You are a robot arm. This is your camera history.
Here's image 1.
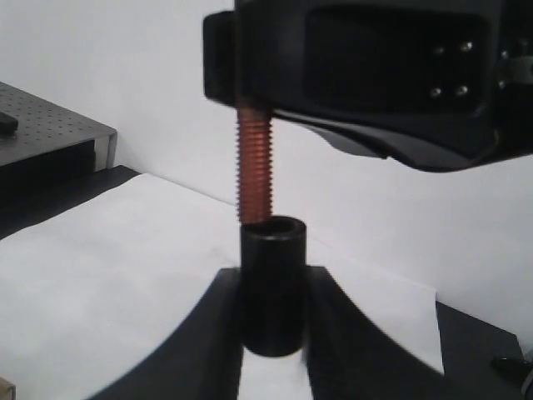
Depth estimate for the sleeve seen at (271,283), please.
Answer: 0.104 metres
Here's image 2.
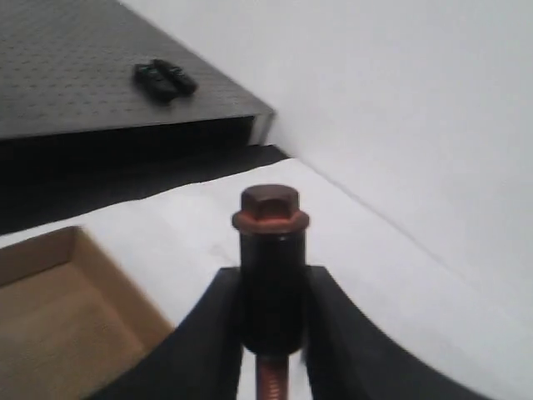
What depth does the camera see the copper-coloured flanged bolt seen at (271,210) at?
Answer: 0.110 metres
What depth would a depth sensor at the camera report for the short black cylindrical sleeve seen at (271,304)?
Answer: 0.107 metres
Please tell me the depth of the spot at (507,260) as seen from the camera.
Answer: 0.612 metres
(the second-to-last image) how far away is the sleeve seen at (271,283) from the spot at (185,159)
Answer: 0.699 metres
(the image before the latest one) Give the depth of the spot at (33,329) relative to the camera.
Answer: 0.427 metres
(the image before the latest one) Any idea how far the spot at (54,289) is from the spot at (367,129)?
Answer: 0.480 metres
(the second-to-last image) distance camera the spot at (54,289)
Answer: 0.483 metres
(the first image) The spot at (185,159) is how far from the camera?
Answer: 0.781 metres
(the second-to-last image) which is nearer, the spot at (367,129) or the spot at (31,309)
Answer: The spot at (367,129)
